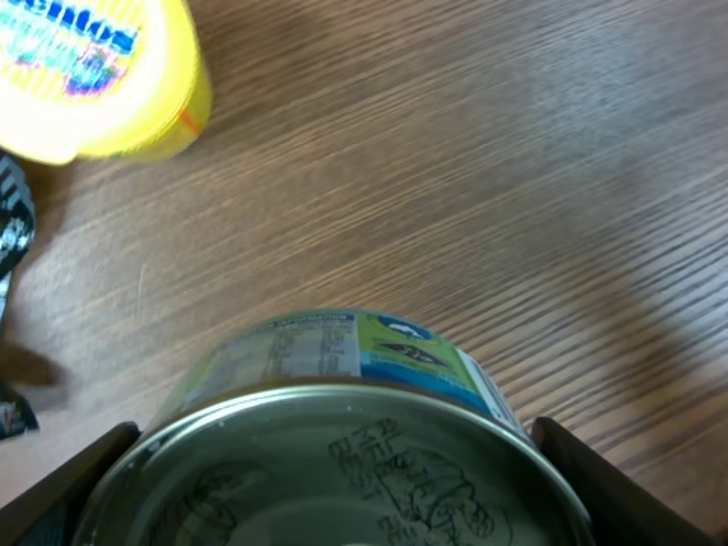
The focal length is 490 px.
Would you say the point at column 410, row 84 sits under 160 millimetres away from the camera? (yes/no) no
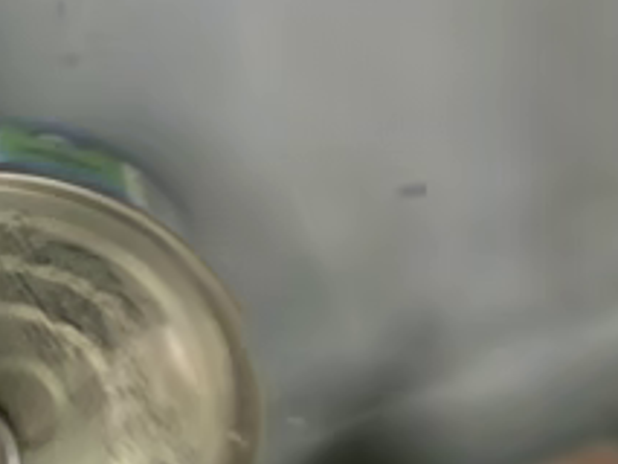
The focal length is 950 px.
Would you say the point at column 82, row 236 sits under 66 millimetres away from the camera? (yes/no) no
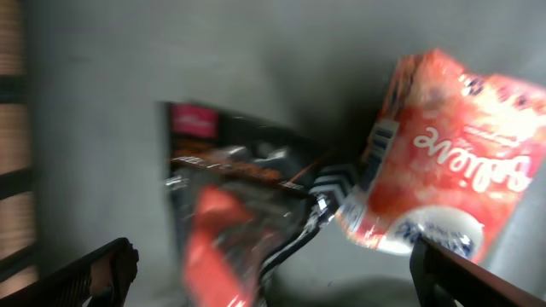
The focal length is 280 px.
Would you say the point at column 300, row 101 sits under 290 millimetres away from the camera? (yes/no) yes
